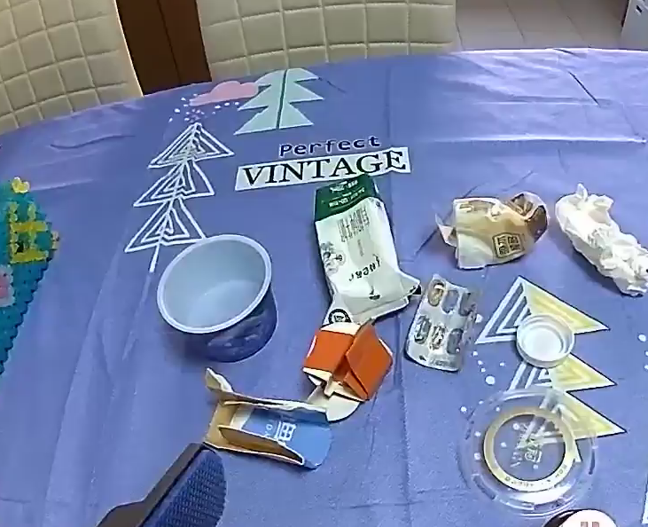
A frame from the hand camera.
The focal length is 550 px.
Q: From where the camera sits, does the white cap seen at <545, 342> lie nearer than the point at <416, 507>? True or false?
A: False.
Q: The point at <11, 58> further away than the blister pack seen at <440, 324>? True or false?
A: True.
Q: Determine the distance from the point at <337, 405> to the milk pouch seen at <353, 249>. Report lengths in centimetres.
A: It comes to 11.8 cm.
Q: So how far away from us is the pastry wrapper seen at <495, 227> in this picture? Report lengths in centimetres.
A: Approximately 38.9 cm.
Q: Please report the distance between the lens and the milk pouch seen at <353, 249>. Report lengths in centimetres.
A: It's about 41.0 cm away.
